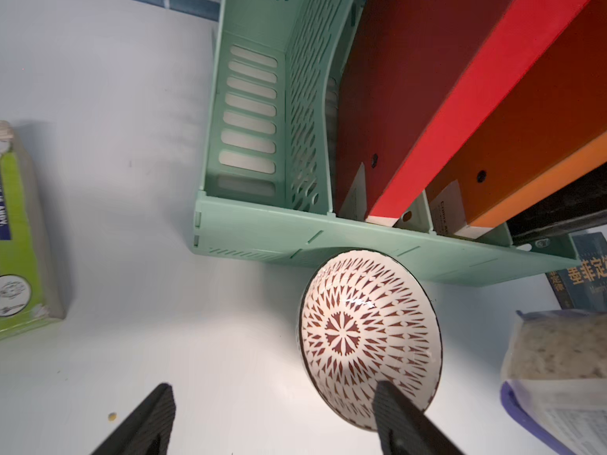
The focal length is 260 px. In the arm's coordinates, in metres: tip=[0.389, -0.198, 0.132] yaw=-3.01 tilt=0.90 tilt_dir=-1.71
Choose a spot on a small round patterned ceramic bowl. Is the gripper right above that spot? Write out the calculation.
Small round patterned ceramic bowl: pixel (370, 338)
Spot straight below the gripper: (225, 369)
Offset right in the picture: about 0.121 m
Offset up in the picture: about 0.019 m
Picture right, in the arm's axes = (cos(yaw), sin(yaw)) = (cos(-3.01), sin(-3.01)) = (-0.991, -0.131)
Picture up, in the arm's axes = (-sin(yaw), cos(yaw)) = (0.131, -0.991)
Move = offset right * picture right + offset up * picture up = 0.121 * (-0.991, -0.131) + 0.019 * (0.131, -0.991) = (-0.117, -0.035) m
Target = tip + move = (0.389, -0.198) + (-0.117, -0.035) = (0.272, -0.233) m
Length of the move = sqrt((-0.117)^2 + (-0.035)^2) = 0.122 m
Lined up (within 0.02 m)? 0.122 >= 0.02, so no
